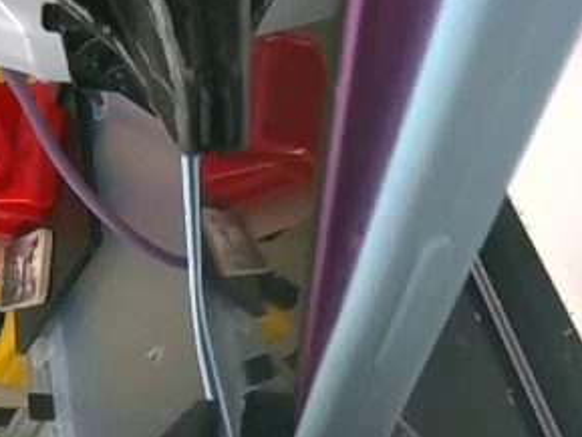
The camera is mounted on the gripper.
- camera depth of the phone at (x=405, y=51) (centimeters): 6.8
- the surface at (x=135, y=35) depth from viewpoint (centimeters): 13.4
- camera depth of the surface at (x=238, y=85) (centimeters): 12.1
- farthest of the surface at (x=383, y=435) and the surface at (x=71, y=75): surface at (x=71, y=75)
